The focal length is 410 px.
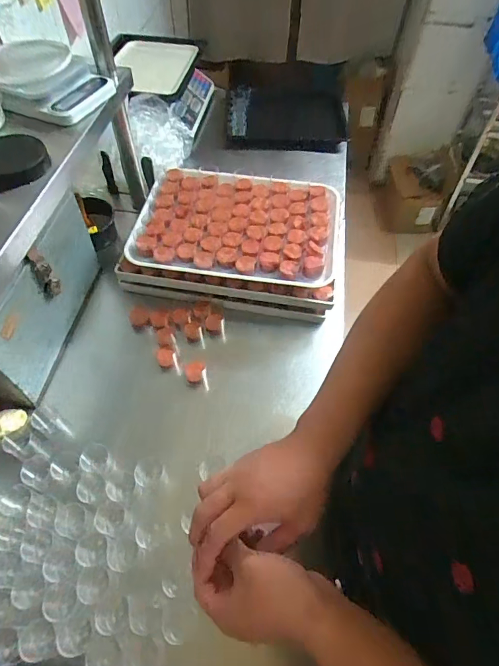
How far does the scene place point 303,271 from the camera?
2.539ft

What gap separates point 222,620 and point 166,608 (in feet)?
0.755

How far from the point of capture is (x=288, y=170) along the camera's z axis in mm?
1187

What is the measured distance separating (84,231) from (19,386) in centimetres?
34.0

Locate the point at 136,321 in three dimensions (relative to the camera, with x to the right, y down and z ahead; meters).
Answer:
(-0.237, -0.024, 0.859)

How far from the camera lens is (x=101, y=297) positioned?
92.6 cm

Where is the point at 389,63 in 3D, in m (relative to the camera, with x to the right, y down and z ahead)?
(0.648, -1.246, 1.879)

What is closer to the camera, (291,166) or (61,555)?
(61,555)

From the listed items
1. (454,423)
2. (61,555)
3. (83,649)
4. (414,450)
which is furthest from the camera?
(61,555)

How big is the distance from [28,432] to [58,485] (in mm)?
108

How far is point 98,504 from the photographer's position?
65.0cm

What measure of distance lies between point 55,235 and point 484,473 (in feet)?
2.451

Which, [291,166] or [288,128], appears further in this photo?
[288,128]

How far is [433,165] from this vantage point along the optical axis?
1981 millimetres

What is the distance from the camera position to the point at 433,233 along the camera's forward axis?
6.483 feet

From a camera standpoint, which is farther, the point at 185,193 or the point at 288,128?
the point at 288,128

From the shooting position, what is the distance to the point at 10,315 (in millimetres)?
642

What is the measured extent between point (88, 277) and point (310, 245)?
481mm

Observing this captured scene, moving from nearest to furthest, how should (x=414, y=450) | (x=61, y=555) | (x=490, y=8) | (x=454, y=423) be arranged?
(x=454, y=423) < (x=414, y=450) < (x=61, y=555) < (x=490, y=8)

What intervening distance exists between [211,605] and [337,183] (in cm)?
104.3

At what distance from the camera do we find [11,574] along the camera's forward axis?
60.1 centimetres

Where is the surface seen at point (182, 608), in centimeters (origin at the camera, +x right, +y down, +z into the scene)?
(-9.2, 37.2, 56.4)

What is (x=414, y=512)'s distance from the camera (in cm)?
32.4
